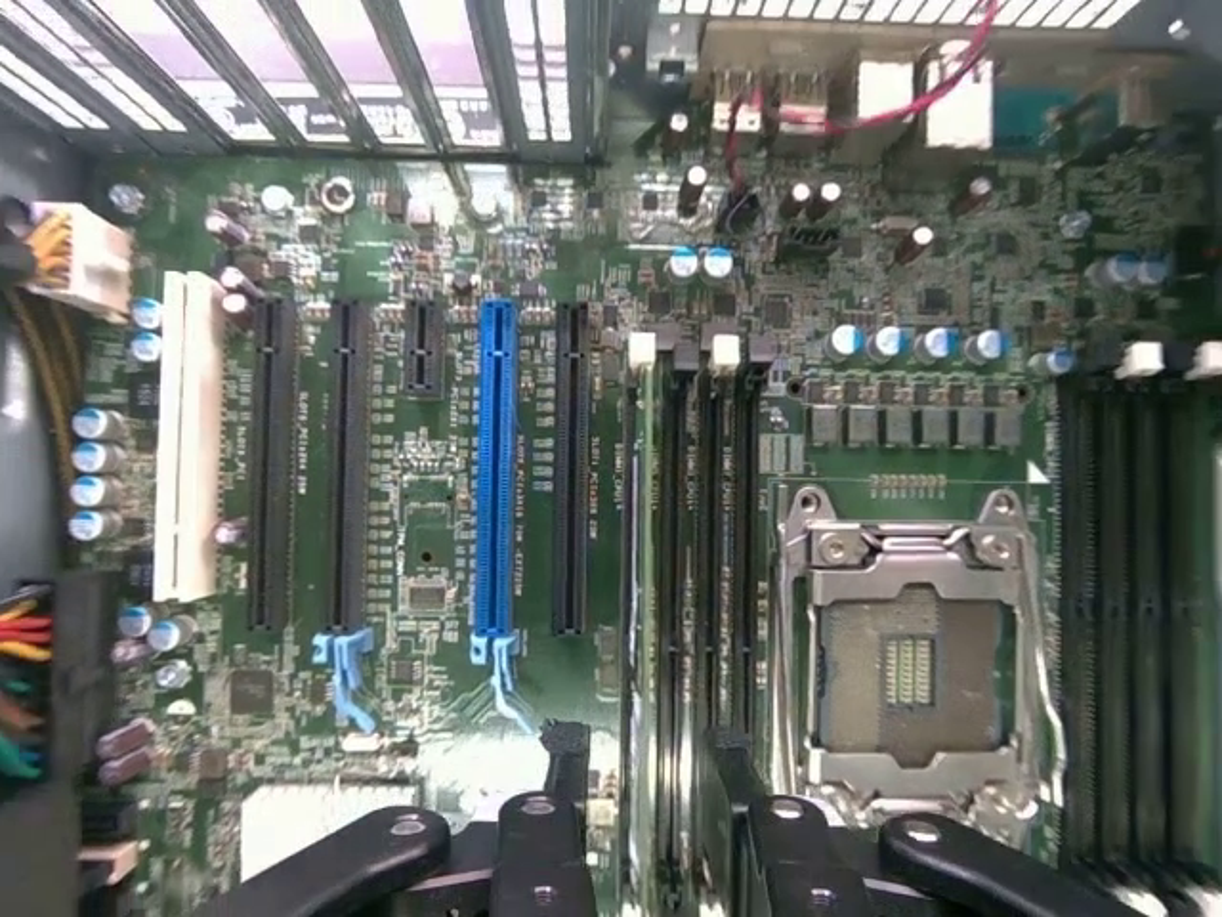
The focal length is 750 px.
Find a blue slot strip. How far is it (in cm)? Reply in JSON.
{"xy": [499, 316], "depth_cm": 20.4}
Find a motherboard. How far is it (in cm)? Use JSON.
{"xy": [655, 457], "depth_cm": 20.9}
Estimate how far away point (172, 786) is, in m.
0.20
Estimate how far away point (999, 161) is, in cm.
21.8
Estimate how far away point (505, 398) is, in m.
0.20
